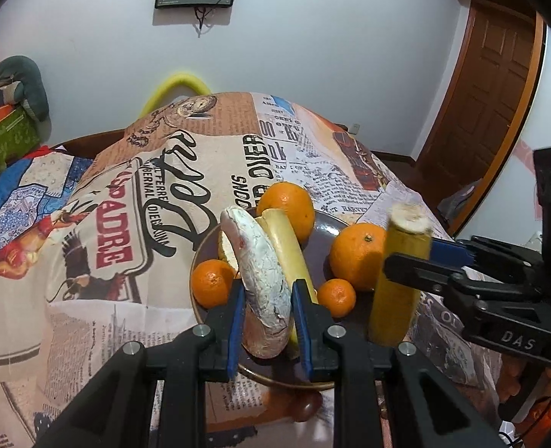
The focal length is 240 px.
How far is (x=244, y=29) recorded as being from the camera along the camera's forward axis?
0.947m

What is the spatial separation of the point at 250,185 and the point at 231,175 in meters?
0.034

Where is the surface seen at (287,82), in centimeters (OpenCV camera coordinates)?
(8.0, -87.8, 126.4)

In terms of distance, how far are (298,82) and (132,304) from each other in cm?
150.1

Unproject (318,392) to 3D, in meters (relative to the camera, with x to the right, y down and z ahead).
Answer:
(0.031, 0.119, 0.132)

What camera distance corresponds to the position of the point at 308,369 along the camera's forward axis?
6.5 centimetres

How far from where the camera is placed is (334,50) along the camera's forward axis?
1.160 meters

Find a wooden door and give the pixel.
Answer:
(491, 96)

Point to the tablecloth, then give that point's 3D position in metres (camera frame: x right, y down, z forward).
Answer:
(137, 210), at (-0.160, -0.016, 0.239)

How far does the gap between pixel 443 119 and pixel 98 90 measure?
8.589 feet

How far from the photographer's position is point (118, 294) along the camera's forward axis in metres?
0.154

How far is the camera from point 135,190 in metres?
0.252

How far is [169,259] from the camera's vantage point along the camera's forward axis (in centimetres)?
19.6

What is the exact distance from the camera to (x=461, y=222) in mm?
1060

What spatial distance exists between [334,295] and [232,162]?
271 mm

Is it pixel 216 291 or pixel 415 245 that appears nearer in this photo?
pixel 415 245

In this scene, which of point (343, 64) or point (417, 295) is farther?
point (343, 64)

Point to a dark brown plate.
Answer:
[322, 224]

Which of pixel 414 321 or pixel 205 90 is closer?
pixel 414 321

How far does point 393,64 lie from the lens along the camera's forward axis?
129.1 cm
